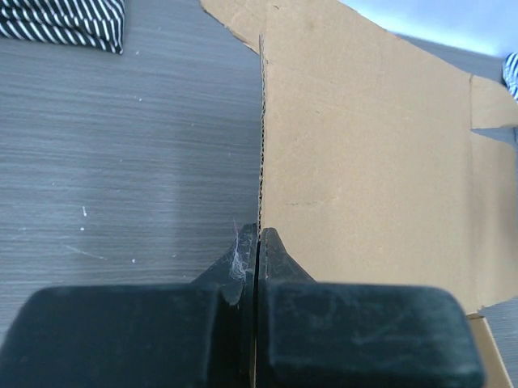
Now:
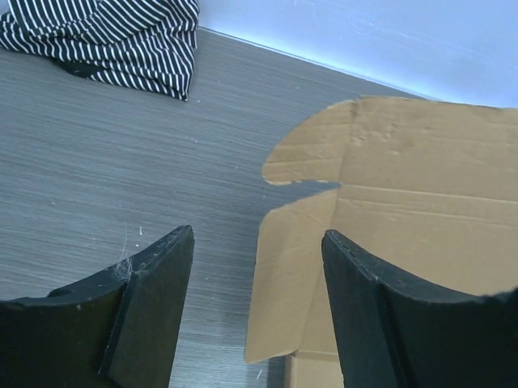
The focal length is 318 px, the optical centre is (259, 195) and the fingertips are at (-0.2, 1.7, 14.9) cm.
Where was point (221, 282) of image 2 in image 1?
[192, 257]
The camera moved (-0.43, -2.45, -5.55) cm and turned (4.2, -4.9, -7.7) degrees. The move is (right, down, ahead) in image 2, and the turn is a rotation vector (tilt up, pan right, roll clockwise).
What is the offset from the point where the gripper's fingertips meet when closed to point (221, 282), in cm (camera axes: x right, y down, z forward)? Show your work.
Match in image 1: (192, 257)
Lens distortion: small
Without the rotation = (192, 257) rotated by (-4.2, 4.9, 7.7) degrees = (210, 273)
Disparity in x = 210 − 221 = -11 px
Pixels from centre = 210 − 259 = -49 px
Depth = (focal length × move right − pixels from centre × move ahead) ÷ disparity = (318 × (-0.43) − (-49) × (-5.55)) ÷ (-11) = (-136.74 − 271.95) ÷ (-11) = -408.69 ÷ (-11) = 37.2 cm
Right of the camera = (x − centre x) × depth ÷ focal length = (221 − 259) × 37.2 ÷ 318 = -4.4 cm
Down from the camera = (y − centre y) × depth ÷ focal length = (282 − 195) × 37.2 ÷ 318 = 10.2 cm
Offset = (right, down, depth) − fingertips = (-4.4, 10.2, 37.2) − (-0.2, 1.7, 14.9) = (-4.2, 8.5, 22.3) cm
Is that point where the fingertips would close? no
